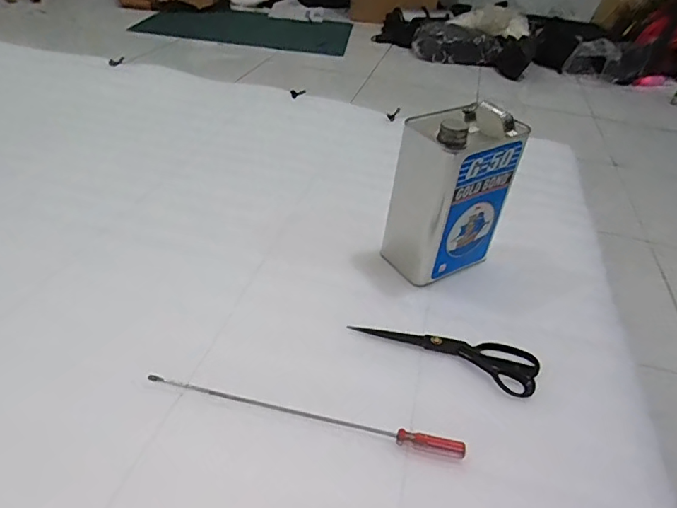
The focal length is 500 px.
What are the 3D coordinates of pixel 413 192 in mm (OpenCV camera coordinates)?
(110, -90, 739)

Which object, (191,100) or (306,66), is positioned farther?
(306,66)

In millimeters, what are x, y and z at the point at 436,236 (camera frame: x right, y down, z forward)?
(146, -26, 747)

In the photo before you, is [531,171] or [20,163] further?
[531,171]

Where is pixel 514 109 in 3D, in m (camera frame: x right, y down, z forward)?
(0.692, -0.567, 1.972)

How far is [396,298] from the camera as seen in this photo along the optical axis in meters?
0.735

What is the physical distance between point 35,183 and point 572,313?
902 millimetres

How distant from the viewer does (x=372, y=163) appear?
3.299 feet

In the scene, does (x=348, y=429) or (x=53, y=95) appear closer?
(x=348, y=429)

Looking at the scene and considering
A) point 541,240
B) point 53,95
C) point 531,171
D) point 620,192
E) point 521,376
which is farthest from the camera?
point 620,192

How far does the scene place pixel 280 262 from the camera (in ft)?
2.497

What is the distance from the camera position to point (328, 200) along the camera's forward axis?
2.983 ft

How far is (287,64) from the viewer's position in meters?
1.841

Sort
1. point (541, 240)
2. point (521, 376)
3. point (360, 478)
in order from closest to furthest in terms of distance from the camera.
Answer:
point (360, 478) → point (521, 376) → point (541, 240)

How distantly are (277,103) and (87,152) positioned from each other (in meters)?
0.462

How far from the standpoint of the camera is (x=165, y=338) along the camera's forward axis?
62.1 centimetres

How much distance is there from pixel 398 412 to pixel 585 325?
345mm

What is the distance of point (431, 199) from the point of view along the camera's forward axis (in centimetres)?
71.7

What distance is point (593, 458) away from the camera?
0.560 m

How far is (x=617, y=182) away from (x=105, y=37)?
85.30 inches

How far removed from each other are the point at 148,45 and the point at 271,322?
68.81 inches

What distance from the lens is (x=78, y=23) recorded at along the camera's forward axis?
222.0 centimetres

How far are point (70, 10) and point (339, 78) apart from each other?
131.5 cm
